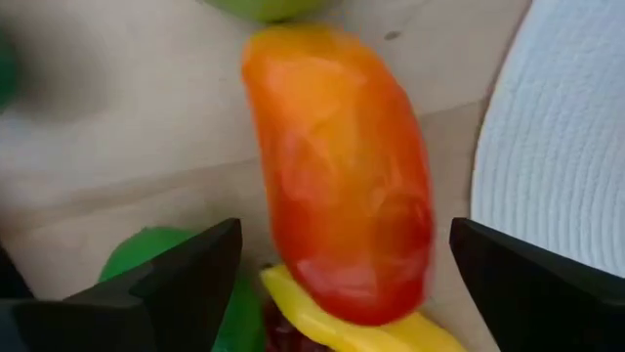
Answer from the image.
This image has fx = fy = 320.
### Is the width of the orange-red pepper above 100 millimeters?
No.

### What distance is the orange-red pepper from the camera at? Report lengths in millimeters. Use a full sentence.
The orange-red pepper lies at roughly 94 millimeters from the camera.

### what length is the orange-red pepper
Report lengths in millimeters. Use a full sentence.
At full length, the orange-red pepper measures close to 103 millimeters.

